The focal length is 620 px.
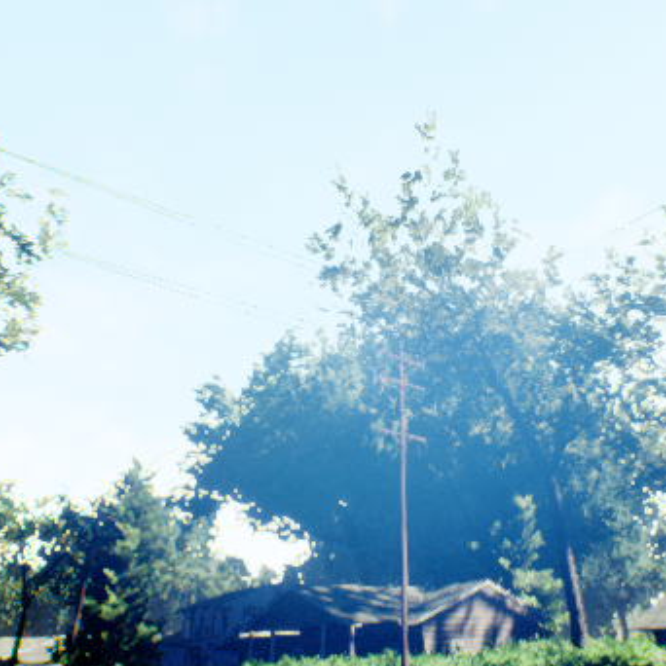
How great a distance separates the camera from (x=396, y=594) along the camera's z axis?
3929cm

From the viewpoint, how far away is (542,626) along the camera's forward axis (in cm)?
5251

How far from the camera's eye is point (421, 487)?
55.6 meters

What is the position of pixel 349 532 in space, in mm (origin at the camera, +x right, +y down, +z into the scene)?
(2567, 21178, 67098)

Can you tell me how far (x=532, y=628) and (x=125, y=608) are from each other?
104 feet

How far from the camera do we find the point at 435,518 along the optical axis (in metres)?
57.2

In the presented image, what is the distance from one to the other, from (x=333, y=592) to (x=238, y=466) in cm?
3883

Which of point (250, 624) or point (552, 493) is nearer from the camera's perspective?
point (552, 493)

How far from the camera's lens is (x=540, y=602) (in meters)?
53.0

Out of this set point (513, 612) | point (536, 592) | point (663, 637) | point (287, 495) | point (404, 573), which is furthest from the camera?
point (287, 495)

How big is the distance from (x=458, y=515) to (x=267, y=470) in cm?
1960

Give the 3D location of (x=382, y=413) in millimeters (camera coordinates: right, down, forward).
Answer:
(5185, 7589, 57554)

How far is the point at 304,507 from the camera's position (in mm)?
63026

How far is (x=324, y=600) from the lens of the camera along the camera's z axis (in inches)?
1383

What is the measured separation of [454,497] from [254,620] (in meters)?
27.8

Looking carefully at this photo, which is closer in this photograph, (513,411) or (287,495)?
(513,411)

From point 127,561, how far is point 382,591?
2454cm

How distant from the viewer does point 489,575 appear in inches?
2187

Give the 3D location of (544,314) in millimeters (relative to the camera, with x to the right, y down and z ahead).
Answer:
(12579, -935, 34720)

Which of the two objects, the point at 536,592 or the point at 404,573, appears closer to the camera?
the point at 404,573

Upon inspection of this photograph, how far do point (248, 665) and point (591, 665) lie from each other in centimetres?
1635

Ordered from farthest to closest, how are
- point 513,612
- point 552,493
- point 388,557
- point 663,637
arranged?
point 388,557, point 513,612, point 552,493, point 663,637

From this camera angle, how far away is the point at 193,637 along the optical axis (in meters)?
73.1
